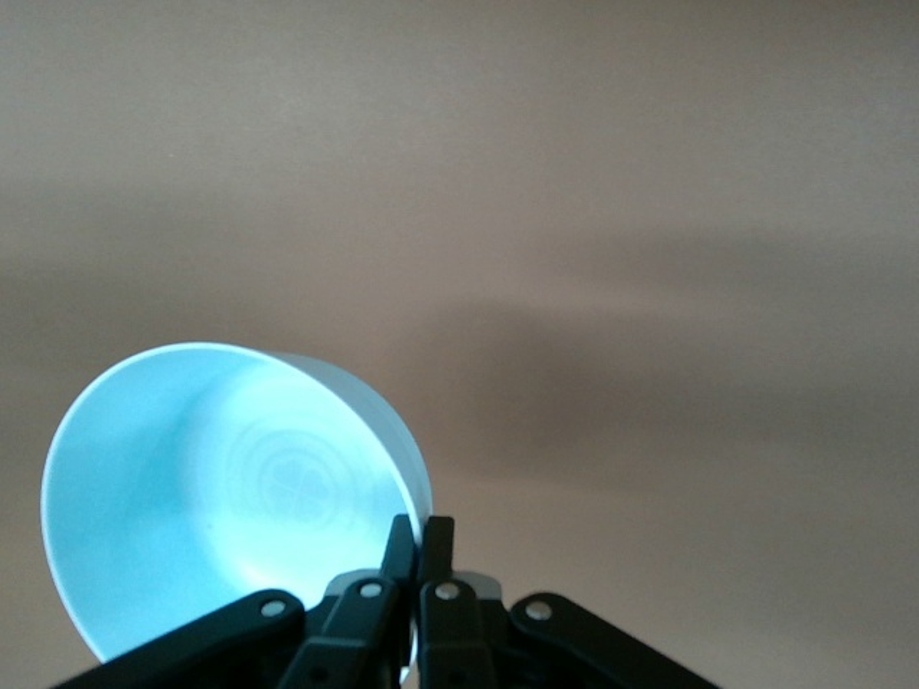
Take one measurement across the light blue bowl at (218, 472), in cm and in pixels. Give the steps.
Physical span ≈ 11.1 cm
Edges: (44, 527), (408, 431)
Apparent span = √((408 − 44)² + (527 − 431)²) = 376 px
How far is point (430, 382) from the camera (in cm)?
37.9
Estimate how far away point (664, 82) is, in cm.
31.0
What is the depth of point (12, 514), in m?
0.46
